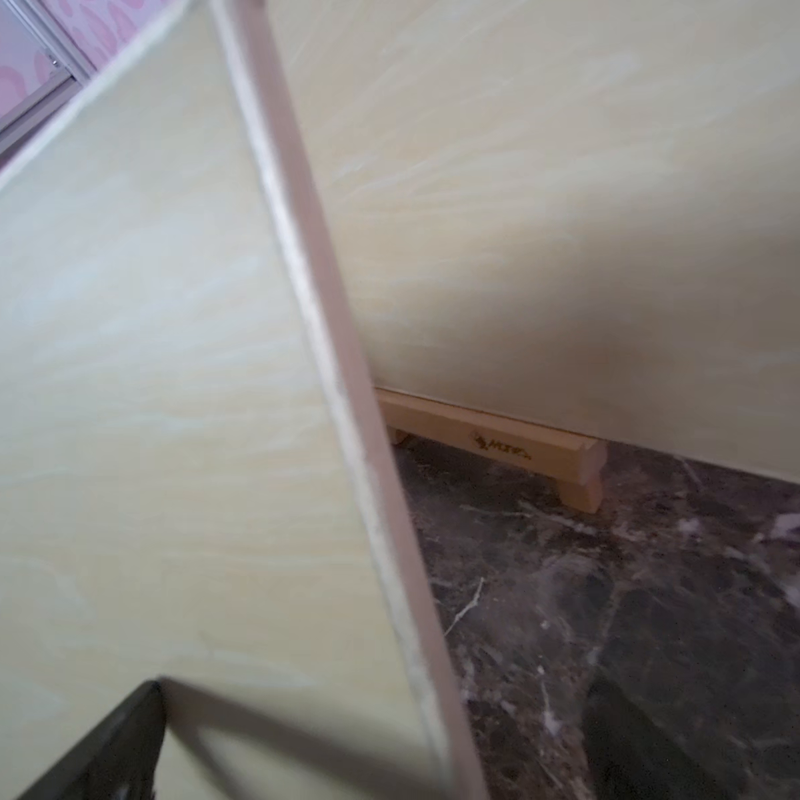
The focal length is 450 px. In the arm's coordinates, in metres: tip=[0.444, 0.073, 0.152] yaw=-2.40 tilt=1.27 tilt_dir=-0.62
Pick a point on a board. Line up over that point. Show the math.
Board: pixel (70, 490)
Going straight down, the gripper lands at: (393, 660)
Gap right in the image ≈ -0.039 m
Gap up in the image ≈ 0.021 m
Image right, in the arm's axes = (cos(yaw), sin(yaw)) = (cos(-2.40), sin(-2.40)) = (-0.737, -0.675)
Image up, in the arm's axes = (-sin(yaw), cos(yaw)) = (0.675, -0.737)
Move = gap right × image right + gap up × image up = -0.039 × (-0.737, -0.675) + 0.021 × (0.675, -0.737) = (0.043, 0.011) m
Target = tip + move = (0.444, 0.073) + (0.043, 0.011) = (0.487, 0.084) m
Length of the move = √(0.043² + 0.011²) = 0.044 m
Lined up already (within 0.02 m)? 0.044 ≥ 0.02, so no
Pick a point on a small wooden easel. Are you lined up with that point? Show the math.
Small wooden easel: pixel (568, 457)
Going straight down, the gripper lands at: (393, 660)
Gap right in the image ≈ 0.037 m
Gap up in the image ≈ 0.098 m
Image right, in the arm's axes = (cos(yaw), sin(yaw)) = (cos(-2.40), sin(-2.40)) = (-0.737, -0.675)
Image up, in the arm's axes = (-sin(yaw), cos(yaw)) = (0.675, -0.737)
Move = gap right × image right + gap up × image up = 0.037 × (-0.737, -0.675) + 0.098 × (0.675, -0.737) = (0.039, -0.097) m
Target = tip + move = (0.444, 0.073) + (0.039, -0.097) = (0.483, -0.024) m
Length of the move = √(0.039² + (-0.097)²) = 0.105 m
Lined up (within 0.02 m)? 0.105 ≥ 0.02, so no
